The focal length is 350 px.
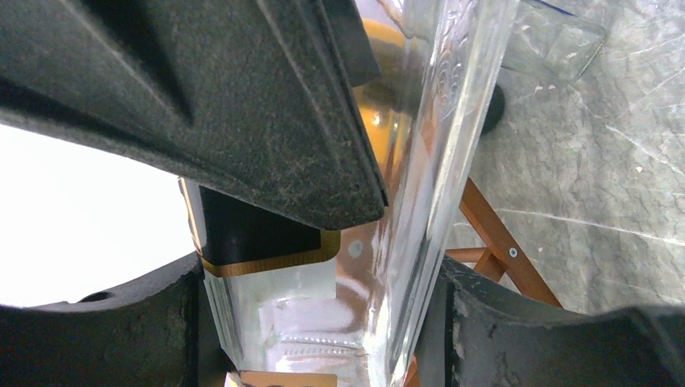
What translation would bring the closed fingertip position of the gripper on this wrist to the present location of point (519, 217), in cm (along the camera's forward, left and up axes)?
(21.5, -19.3, -0.5)

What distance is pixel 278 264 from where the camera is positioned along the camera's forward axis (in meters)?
0.09

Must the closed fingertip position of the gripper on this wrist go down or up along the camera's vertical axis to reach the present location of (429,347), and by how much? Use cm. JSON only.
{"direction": "down", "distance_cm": 3.3}

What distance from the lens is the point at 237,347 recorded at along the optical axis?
109mm

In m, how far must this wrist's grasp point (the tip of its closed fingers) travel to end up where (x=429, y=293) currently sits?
0.06

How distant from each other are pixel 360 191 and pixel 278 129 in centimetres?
2.1

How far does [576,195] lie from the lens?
1.017 ft

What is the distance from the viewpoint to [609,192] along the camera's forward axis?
285 millimetres

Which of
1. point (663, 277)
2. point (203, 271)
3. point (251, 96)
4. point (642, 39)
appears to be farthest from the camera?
point (642, 39)

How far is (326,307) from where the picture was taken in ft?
0.34

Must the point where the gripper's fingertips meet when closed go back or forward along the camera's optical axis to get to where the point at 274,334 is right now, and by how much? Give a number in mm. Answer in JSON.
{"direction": "back", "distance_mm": 43}

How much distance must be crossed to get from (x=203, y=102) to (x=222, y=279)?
0.05 meters

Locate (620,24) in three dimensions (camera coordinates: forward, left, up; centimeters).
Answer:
(28.9, -23.4, 14.4)

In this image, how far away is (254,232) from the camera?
0.08 m

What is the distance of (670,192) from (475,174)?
0.648ft

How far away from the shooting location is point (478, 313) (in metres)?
0.07

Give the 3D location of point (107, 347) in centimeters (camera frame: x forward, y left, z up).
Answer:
(6.1, 4.2, -2.7)

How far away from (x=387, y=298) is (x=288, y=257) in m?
0.04

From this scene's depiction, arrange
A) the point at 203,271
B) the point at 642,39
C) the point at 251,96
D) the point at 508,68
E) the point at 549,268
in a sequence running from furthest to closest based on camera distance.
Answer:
the point at 508,68, the point at 549,268, the point at 642,39, the point at 203,271, the point at 251,96

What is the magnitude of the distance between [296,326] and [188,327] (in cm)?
3.0

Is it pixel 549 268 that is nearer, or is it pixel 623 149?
pixel 623 149

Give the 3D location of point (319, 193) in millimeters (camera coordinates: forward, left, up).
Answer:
(73, 5, 0)

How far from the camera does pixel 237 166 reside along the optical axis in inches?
2.78

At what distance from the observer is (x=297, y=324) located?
0.10 meters

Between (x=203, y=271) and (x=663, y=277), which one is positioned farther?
(x=663, y=277)

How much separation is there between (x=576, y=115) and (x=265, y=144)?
34.5 centimetres
